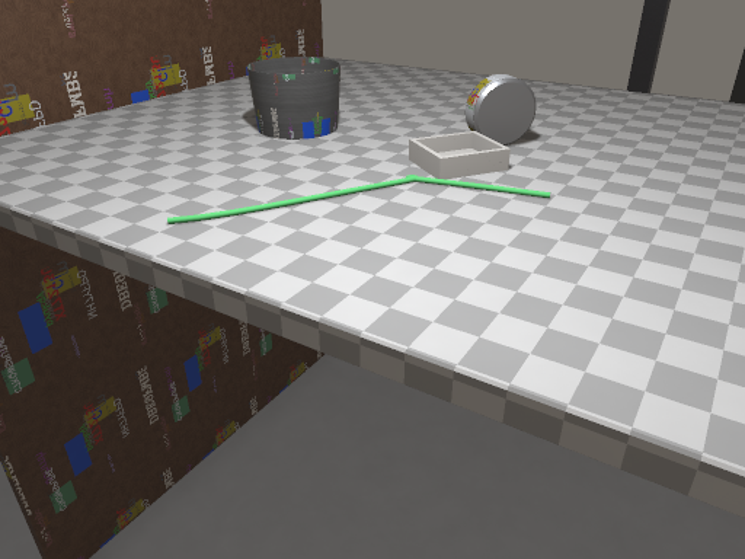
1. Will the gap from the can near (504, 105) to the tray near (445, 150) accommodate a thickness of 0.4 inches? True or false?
false
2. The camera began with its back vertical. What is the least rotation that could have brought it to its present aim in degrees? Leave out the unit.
30
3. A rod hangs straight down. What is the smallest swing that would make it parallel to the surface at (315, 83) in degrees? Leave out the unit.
4
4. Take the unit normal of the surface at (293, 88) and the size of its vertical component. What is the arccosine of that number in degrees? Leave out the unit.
86
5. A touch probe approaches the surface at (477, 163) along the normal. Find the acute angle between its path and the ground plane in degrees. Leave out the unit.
0
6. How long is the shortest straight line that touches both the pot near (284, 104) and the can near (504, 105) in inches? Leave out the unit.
6.9
